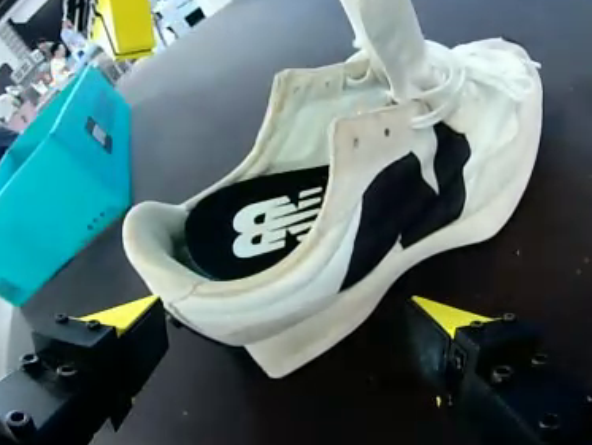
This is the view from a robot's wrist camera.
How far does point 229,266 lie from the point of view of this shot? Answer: 0.153 metres
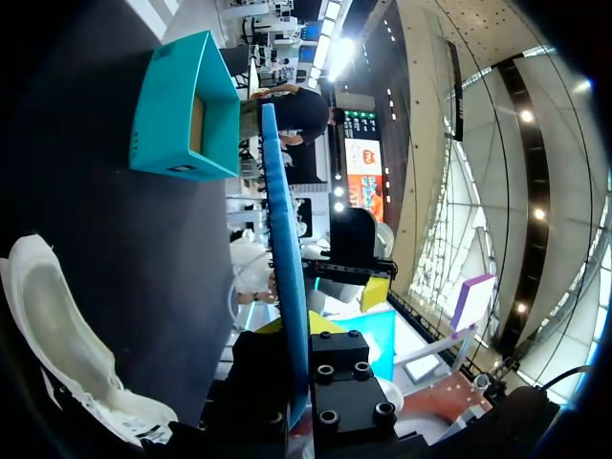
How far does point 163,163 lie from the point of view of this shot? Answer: 0.289 metres
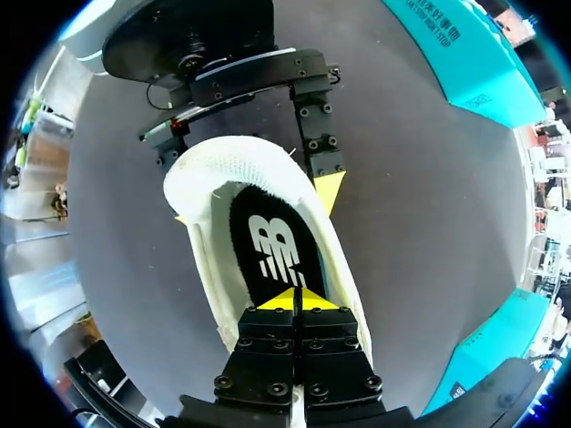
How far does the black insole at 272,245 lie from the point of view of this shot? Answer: 0.119 metres
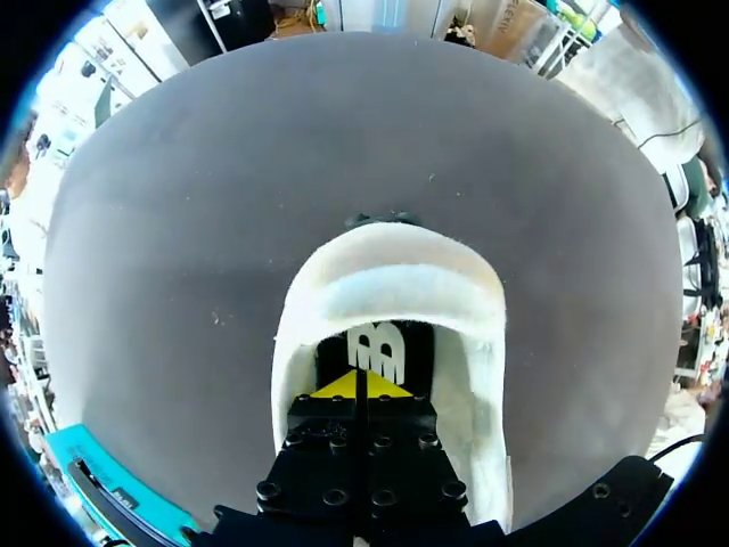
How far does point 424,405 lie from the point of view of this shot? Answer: 0.080 metres
